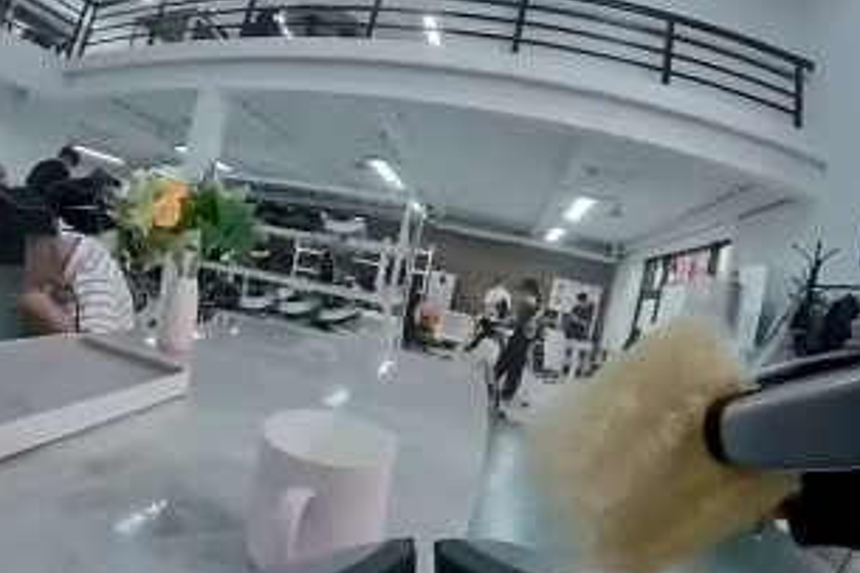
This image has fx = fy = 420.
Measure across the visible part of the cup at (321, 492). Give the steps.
Physical size ≈ 7.8 cm
Opposite edges: (254, 483), (388, 501)
Size in pixels = √((388 - 254)² + (501 - 483)²) = 135 px
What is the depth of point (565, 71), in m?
2.724
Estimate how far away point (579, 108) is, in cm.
280.4
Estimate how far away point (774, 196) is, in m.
2.912
